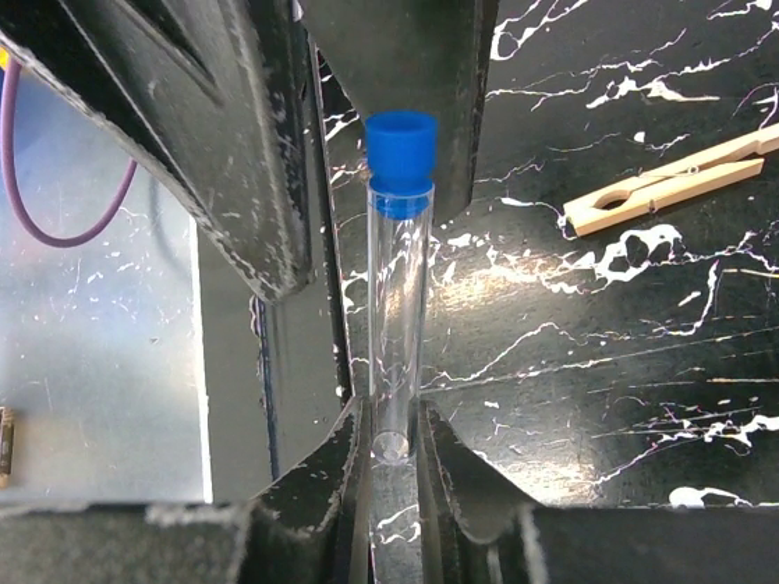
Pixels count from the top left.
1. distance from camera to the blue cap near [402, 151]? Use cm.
Roughly 9.3 cm.
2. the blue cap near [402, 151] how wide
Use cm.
I'd put it at 1.2 cm.
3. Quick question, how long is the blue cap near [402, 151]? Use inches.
Approximately 0.8 in.
